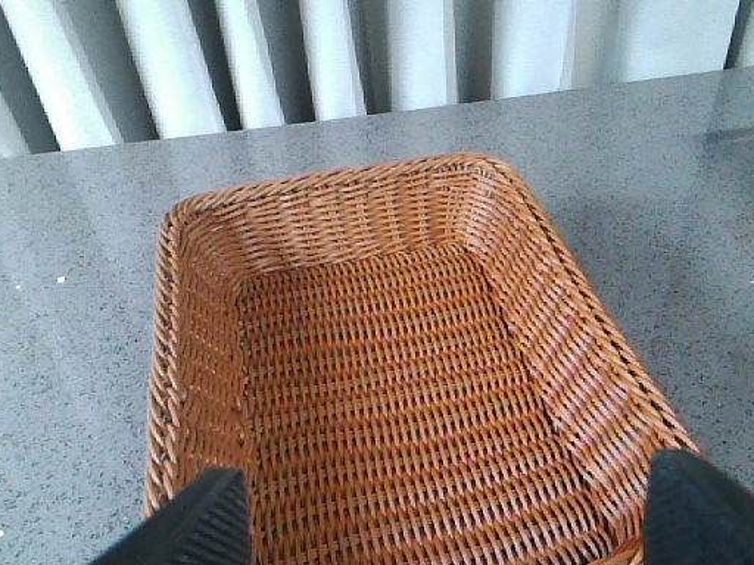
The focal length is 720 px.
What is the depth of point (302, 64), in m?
0.70
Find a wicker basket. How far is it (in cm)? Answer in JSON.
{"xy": [386, 342], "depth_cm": 46.2}
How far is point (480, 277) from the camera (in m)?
0.51
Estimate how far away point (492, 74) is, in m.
0.73
